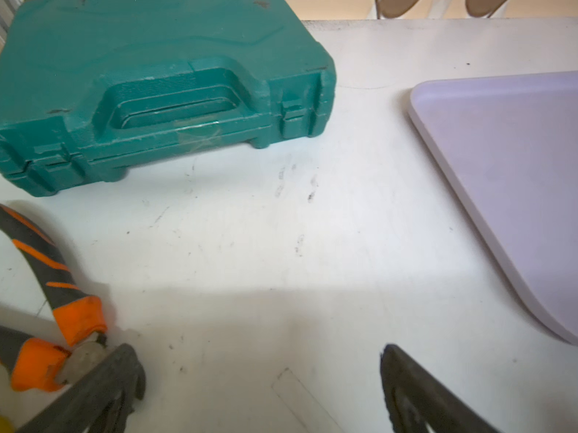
(1) Does a leftward nudge carry the green case at x=119, y=84 toward the centre or away from the centre of the image?
Solution: away from the centre
(2) In the picture, is moving to the green case at x=119, y=84 from the centre a move away from or towards the left edge?
Solution: towards
